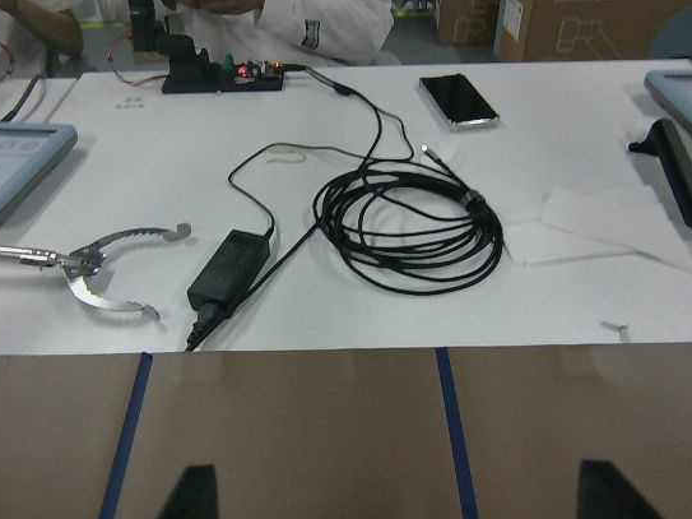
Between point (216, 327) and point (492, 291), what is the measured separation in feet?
0.95

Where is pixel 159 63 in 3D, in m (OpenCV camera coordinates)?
(-0.334, -0.353, 1.071)

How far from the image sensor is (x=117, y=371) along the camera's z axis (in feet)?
1.54

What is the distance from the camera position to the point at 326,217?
0.71 meters

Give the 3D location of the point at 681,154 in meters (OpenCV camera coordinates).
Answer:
(0.422, -0.132, 0.743)

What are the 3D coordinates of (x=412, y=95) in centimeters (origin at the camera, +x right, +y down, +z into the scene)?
(10.6, -26.3, 95.1)

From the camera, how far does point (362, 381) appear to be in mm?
457

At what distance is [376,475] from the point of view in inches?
15.84

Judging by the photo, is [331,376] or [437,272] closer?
[331,376]

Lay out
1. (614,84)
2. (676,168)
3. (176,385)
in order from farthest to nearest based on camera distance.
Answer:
(614,84), (676,168), (176,385)

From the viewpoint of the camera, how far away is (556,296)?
619 mm

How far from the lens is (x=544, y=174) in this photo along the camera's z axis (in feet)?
2.56

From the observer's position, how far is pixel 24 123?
917mm

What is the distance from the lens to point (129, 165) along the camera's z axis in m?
0.82

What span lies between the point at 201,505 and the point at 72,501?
0.32 meters

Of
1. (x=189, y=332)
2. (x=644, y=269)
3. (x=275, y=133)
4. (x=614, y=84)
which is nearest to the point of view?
(x=189, y=332)

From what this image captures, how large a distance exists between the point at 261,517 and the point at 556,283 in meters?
0.40

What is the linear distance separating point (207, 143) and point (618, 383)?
636 millimetres

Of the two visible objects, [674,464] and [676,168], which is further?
[676,168]

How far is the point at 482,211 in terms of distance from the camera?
708 millimetres

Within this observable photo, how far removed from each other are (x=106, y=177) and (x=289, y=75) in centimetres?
36.9

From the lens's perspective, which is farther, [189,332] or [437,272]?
[437,272]

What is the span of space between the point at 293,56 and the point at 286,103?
30.0 centimetres
